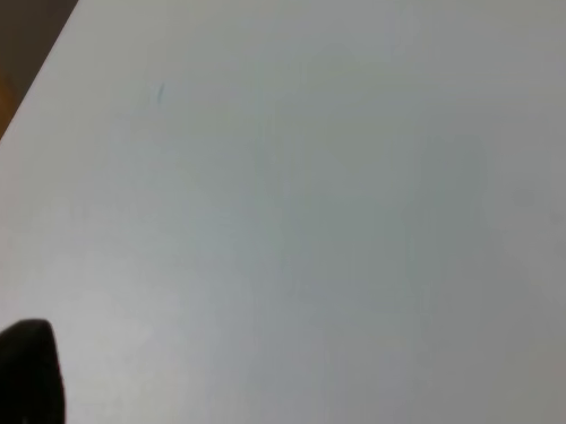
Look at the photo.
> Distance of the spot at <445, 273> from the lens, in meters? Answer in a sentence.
The picture puts the spot at <445, 273> at a depth of 0.318 m.
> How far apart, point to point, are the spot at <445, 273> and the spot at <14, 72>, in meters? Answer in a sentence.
The distance from the spot at <445, 273> to the spot at <14, 72> is 0.882 m.
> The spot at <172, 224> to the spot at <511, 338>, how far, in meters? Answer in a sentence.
The spot at <172, 224> and the spot at <511, 338> are 0.162 m apart.
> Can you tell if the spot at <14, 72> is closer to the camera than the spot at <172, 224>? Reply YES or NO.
NO.
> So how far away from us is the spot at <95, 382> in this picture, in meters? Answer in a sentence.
The camera sees the spot at <95, 382> at a depth of 0.292 m.
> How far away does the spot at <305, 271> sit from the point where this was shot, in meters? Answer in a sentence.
The distance between the lens and the spot at <305, 271> is 0.317 m.
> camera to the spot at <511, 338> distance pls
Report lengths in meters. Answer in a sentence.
From the viewpoint of this photo, the spot at <511, 338> is 0.305 m away.
